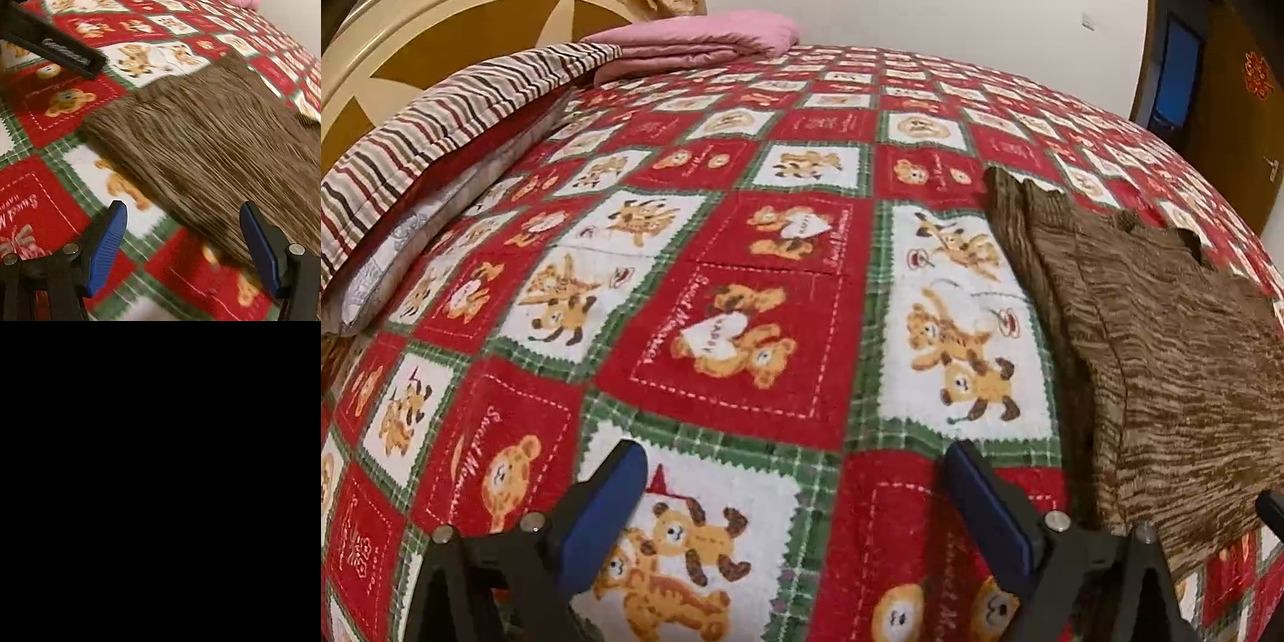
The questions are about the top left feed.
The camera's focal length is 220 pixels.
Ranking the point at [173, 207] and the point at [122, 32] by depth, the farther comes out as the point at [122, 32].
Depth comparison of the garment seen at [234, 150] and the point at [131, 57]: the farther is the point at [131, 57].
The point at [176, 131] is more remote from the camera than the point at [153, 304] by 7 cm.
